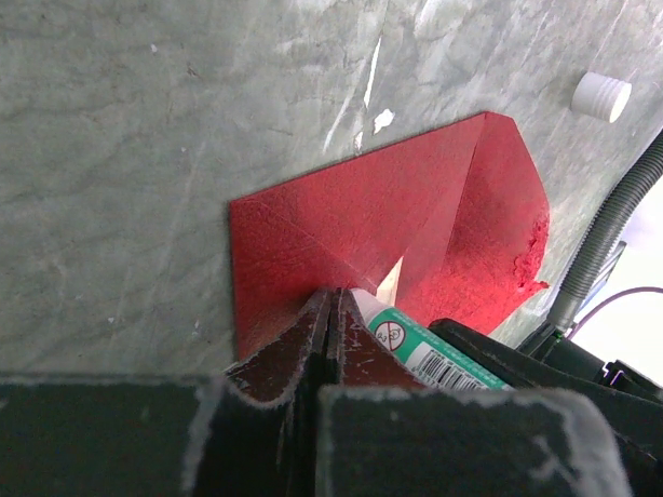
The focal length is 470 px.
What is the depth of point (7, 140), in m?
0.069
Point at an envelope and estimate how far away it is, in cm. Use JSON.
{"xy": [434, 202], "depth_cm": 17.6}
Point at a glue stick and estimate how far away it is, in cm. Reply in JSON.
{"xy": [443, 367], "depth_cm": 13.1}
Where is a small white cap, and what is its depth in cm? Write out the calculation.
Position in the image: (603, 92)
Edges: (576, 88), (625, 104)
Span in pixels = sqrt((625 - 576)^2 + (104 - 88)^2) = 52 px
Physical span ≈ 2.4 cm
Distance = focal length * physical span / span in pixels = 470 * 2.4 / 52 = 21.7 cm
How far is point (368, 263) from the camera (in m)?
0.162
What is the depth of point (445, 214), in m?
0.188
